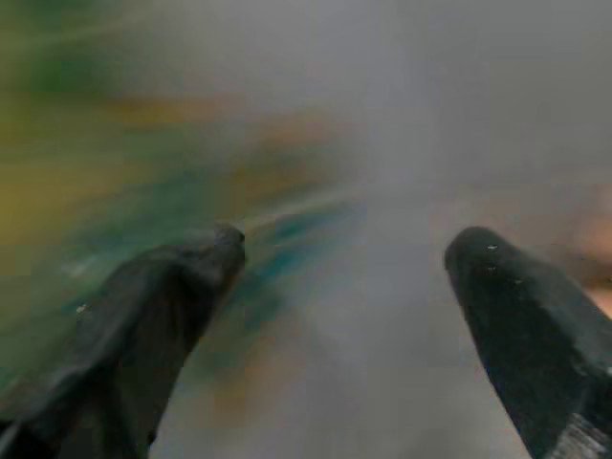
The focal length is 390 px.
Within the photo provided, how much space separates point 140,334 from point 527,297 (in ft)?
0.215

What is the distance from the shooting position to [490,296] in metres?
0.081

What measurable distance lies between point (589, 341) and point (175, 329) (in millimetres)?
70

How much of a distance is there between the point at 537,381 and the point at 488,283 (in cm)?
2.1

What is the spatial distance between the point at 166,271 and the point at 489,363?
0.071 meters

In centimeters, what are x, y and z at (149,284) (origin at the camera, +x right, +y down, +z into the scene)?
(-2.6, 1.0, 6.4)

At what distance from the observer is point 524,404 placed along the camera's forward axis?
7.1 cm

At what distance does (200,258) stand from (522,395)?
0.067 metres

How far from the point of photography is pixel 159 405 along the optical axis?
7.5cm

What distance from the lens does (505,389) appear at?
78mm

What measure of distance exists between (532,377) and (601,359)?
0.015m

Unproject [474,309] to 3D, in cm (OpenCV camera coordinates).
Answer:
(3.9, 1.9, 8.9)

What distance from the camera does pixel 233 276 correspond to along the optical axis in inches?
3.48

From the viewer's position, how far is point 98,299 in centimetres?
6.3

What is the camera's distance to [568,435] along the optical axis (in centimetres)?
6.1

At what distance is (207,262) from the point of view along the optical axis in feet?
0.261

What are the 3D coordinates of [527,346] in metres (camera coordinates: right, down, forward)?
(0.039, 0.021, 0.068)

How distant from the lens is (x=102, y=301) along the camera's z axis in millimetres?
62
